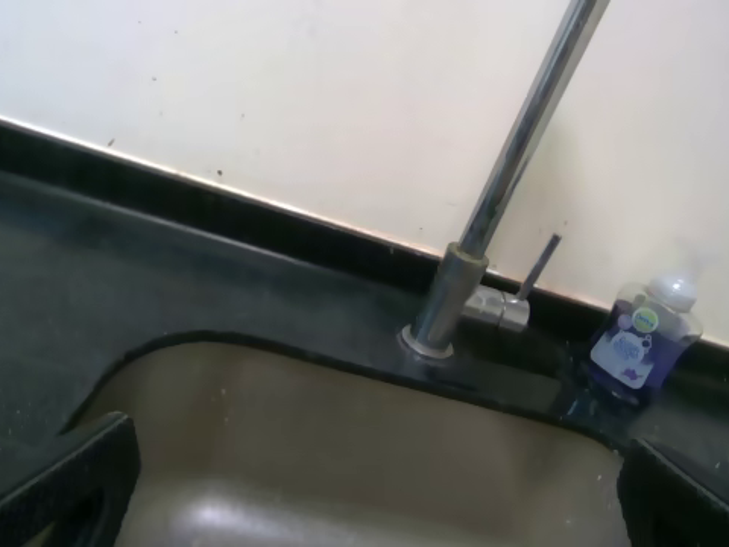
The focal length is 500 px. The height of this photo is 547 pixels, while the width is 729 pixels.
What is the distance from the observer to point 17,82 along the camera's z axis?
1.378 feet

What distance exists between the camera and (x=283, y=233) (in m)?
0.452

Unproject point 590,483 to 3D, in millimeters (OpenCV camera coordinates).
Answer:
(166, 155, 355)

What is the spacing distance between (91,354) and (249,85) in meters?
0.248

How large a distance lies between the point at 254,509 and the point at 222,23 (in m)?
0.356

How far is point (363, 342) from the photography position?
0.381 meters

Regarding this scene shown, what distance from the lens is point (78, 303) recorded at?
325mm

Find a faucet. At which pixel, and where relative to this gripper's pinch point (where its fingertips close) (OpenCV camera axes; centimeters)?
[445,304], offset (5.9, -0.6, 28.5)

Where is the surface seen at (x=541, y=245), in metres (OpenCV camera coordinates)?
(0.174, -0.028, 0.481)

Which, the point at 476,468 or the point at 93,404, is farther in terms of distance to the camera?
the point at 476,468

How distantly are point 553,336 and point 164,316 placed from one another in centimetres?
35.7

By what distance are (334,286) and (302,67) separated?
0.185 metres

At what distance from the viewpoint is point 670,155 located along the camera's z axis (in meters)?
0.441

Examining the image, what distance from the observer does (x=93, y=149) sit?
1.421 ft

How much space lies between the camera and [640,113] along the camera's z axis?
1.394 ft

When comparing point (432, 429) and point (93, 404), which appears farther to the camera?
point (432, 429)

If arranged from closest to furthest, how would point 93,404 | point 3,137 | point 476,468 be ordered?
point 93,404
point 476,468
point 3,137

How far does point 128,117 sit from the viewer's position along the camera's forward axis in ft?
1.412
